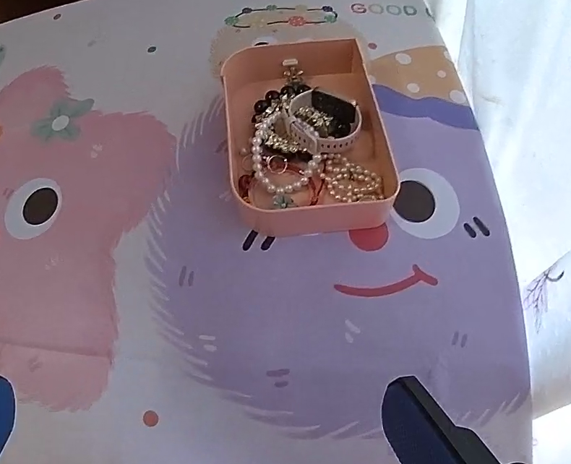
(1) what is distance of pixel (90, 45) to the camera
1: 0.71 m 2: 1.47 m 3: 1.02 m 4: 0.49 m
Solution: 4
(2) What's the depth to pixel (14, 321)?
1: 0.17 m 2: 0.34 m 3: 0.48 m 4: 0.24 m
Solution: 2
(3) How far does the white-banded watch seen at (328, 123) lie from the point of view of this shot?
1: 0.40 m 2: 0.19 m
Solution: 1
(4) For this image, determine the depth of pixel (405, 201).
1: 0.20 m 2: 0.38 m
Solution: 2
(5) From the camera's point of view, which is nearer: pixel (167, 162) or the peach-pink rectangular tray seen at (314, 217)?
1: the peach-pink rectangular tray seen at (314, 217) 2: pixel (167, 162)
Solution: 1
(6) From the camera, how far is pixel (45, 121)?
1: 0.44 m 2: 0.22 m
Solution: 1
